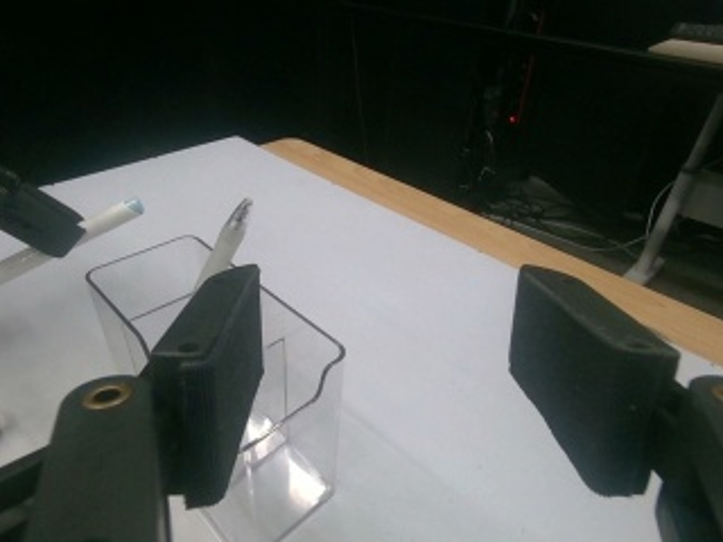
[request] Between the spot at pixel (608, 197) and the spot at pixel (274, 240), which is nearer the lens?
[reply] spot at pixel (274, 240)
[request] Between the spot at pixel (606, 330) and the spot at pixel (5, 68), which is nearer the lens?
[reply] spot at pixel (606, 330)
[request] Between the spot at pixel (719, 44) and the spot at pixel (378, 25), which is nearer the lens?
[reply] spot at pixel (719, 44)
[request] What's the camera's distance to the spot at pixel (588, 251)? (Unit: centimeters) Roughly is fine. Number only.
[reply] 191
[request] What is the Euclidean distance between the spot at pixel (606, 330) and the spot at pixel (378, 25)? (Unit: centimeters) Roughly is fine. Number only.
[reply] 157
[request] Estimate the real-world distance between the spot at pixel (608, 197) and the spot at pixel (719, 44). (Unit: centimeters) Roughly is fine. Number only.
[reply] 76
